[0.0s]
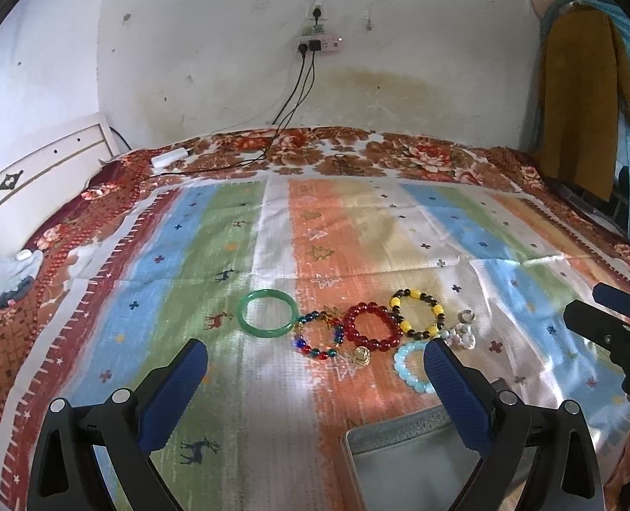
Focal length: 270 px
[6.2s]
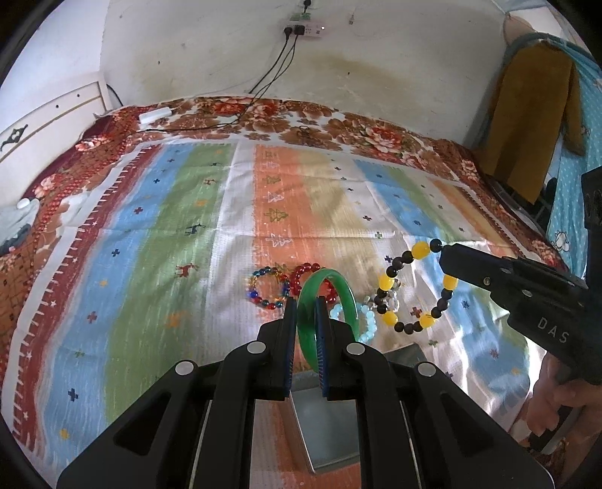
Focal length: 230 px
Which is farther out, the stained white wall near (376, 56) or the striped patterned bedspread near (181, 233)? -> The stained white wall.
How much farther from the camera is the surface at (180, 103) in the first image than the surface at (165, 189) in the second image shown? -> 46.1 cm.
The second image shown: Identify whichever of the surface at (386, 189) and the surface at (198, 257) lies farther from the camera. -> The surface at (386, 189).
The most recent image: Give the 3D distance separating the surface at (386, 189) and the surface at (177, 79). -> 102.6 cm.
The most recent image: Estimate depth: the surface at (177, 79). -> 72.4 cm.
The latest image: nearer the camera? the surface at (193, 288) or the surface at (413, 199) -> The surface at (193, 288).
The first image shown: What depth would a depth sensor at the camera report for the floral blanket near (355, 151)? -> 93.1 cm.
